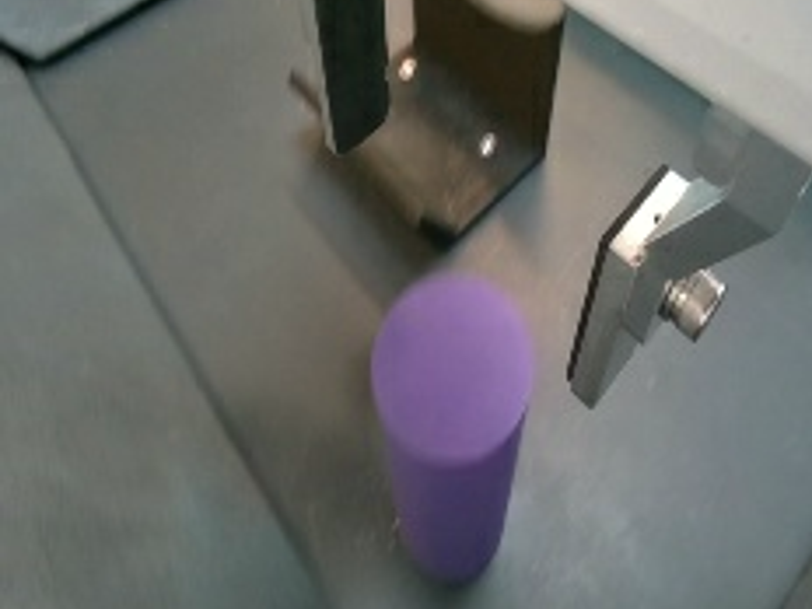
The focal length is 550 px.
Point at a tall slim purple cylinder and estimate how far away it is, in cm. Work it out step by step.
Location: (453, 358)
Edge pixels: (386, 428), (519, 428)
Span in the image = 519 - 386 = 133 px
Real span: about 3.9 cm
Depth = focal length * real span / span in the image = 550 * 3.9 / 133 = 16.1 cm
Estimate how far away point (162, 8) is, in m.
0.418
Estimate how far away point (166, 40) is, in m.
0.403
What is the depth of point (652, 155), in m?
0.342
